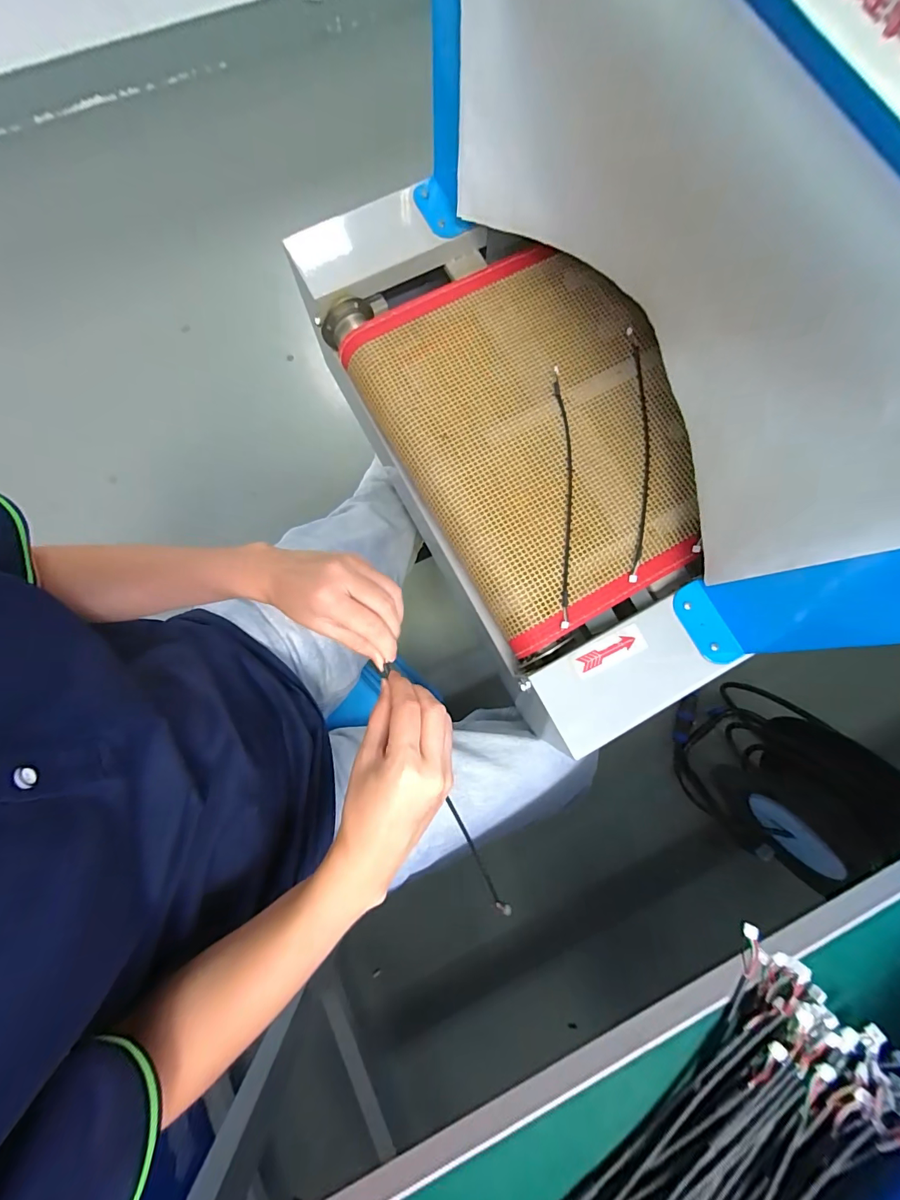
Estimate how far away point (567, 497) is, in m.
0.425
